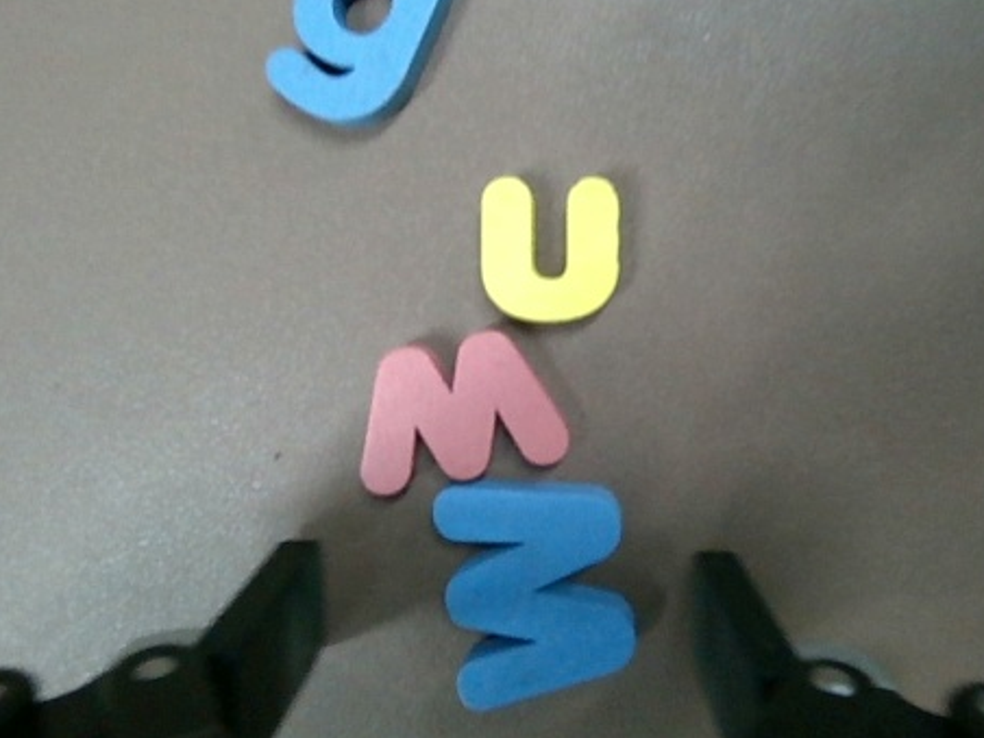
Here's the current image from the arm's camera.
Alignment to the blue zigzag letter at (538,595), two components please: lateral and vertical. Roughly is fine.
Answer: right: 1 centimeter, up: 1 centimeter
